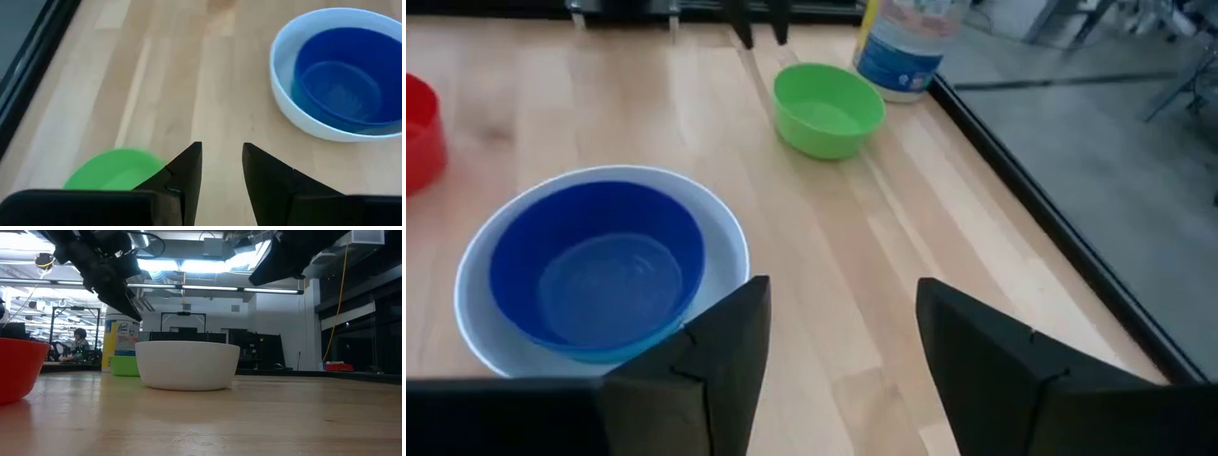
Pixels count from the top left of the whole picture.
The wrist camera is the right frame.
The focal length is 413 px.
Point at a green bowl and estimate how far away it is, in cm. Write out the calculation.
Location: (827, 110)
Opposite edges: (775, 111), (885, 111)
Size in the image = 885 - 775 = 110 px
Physical size ≈ 11.9 cm
Distance from the camera = focal length × physical size / size in the image = 413 × 11.9 / 110 = 44.7 cm
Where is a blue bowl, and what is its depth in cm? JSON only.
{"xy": [598, 269], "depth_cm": 29.1}
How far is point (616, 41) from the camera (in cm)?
47.7
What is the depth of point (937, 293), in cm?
9.4
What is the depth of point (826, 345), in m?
0.31
